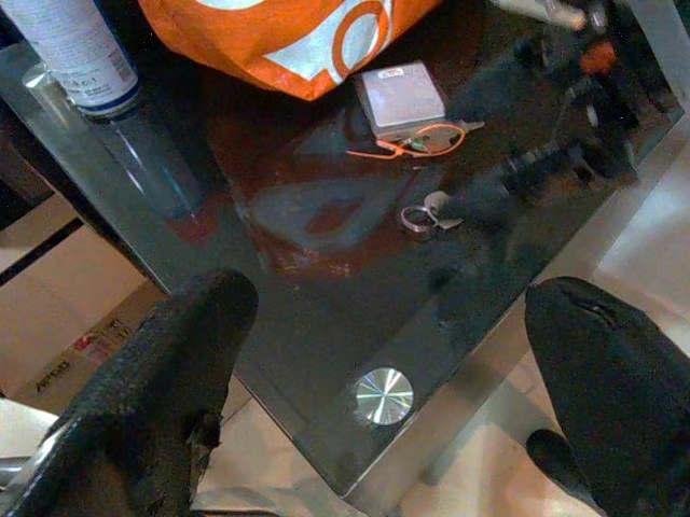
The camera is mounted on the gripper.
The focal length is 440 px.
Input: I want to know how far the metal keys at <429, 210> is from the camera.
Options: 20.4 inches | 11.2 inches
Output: 11.2 inches
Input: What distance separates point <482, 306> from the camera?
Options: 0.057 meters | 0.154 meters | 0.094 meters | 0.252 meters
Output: 0.252 meters
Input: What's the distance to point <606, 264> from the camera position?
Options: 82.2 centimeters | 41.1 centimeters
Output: 82.2 centimeters
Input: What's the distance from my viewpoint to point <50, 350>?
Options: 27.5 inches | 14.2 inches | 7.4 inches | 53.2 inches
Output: 27.5 inches
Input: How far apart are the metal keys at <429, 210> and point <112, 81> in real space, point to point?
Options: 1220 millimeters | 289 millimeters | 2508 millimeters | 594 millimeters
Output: 289 millimeters
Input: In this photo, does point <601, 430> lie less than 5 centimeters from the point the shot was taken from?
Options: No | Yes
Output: No
